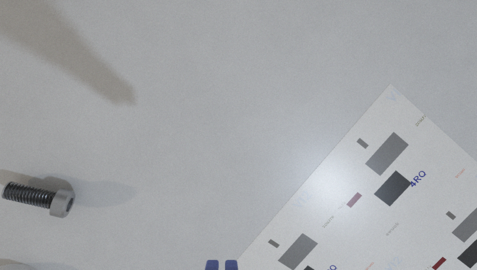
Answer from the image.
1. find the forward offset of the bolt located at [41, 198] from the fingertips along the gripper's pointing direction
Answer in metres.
0.078 m
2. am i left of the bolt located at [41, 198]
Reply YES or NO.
NO
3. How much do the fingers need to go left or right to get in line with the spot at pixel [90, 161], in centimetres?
9.2 cm left
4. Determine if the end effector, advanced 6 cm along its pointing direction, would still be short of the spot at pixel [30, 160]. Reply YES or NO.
YES
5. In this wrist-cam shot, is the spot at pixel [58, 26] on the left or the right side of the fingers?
left
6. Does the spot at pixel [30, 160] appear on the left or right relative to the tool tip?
left
